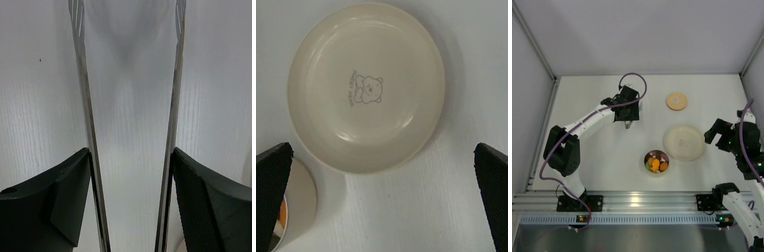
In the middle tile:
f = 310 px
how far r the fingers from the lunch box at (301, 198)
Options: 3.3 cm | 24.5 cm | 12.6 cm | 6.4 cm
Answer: 24.5 cm
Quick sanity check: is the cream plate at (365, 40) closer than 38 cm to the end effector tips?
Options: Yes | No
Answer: Yes
